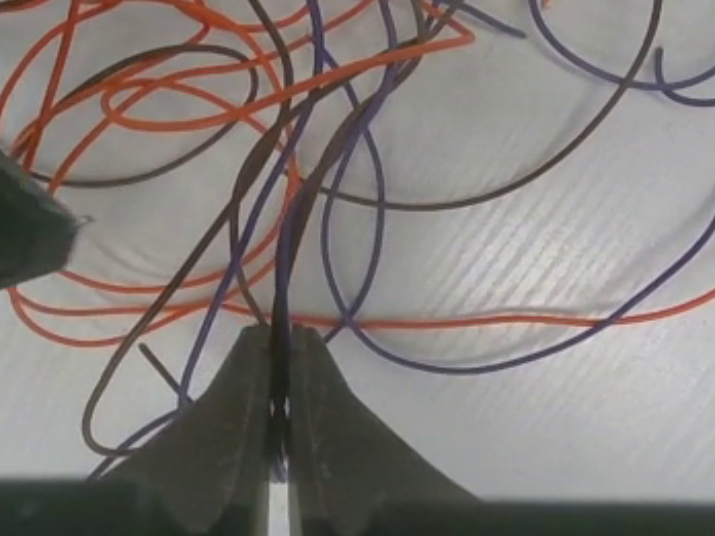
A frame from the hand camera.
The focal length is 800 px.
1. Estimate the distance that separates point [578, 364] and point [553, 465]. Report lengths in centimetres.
3.0 centimetres
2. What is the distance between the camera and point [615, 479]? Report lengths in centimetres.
23.1 centimetres
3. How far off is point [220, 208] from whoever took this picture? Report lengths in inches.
9.0 inches
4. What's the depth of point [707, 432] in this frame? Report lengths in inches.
9.0 inches
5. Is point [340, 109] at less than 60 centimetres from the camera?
Yes
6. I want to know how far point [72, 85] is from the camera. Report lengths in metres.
0.226 metres
